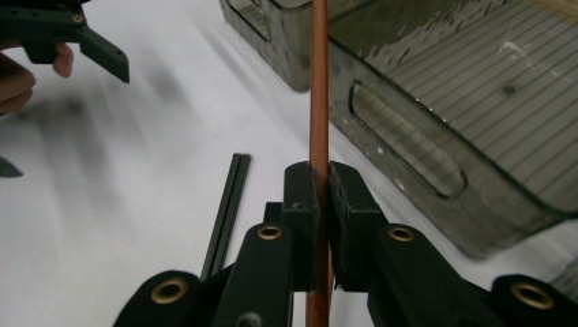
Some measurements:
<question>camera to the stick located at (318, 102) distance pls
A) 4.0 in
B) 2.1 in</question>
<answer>A) 4.0 in</answer>
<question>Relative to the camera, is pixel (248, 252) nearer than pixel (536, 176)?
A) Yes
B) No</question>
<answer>A) Yes</answer>
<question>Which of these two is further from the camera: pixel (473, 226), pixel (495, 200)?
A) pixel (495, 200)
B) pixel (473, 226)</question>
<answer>B) pixel (473, 226)</answer>
